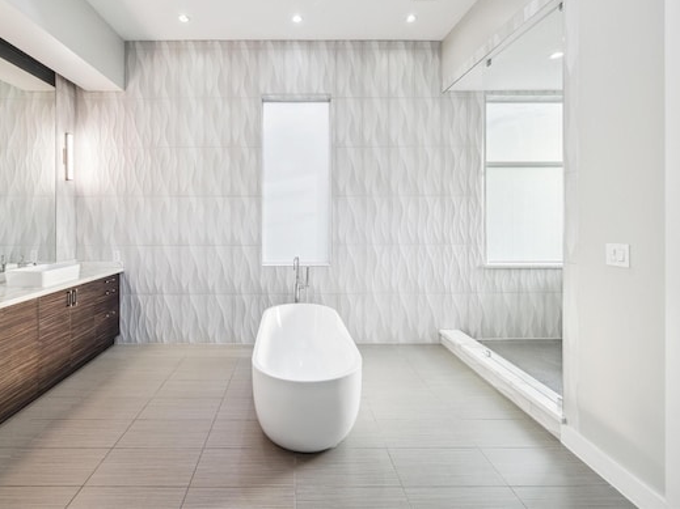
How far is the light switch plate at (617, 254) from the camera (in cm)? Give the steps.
Edges: (604, 255), (630, 255)
True size ≈ 12.8 cm
Size in pixels = 630 − 604 = 26 px
Focal length ≈ 400 px
Distance = focal length × true size ÷ size in pixels = 400 × 12.8 ÷ 26 = 196.9 cm
